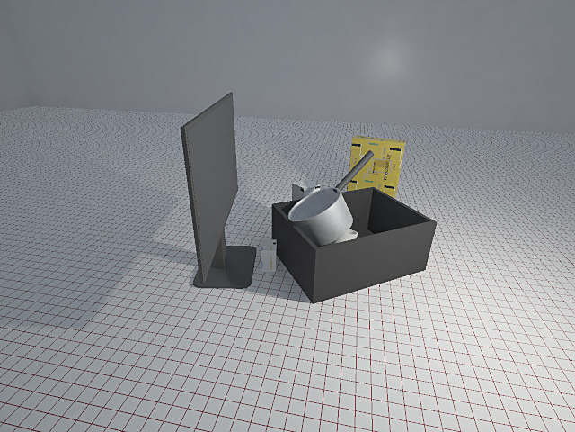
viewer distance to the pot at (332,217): 90.1 cm
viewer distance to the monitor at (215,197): 82.6 cm
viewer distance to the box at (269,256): 99.0 cm
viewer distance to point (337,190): 97.5 cm
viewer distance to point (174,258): 107.2 cm
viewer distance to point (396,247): 93.3 cm
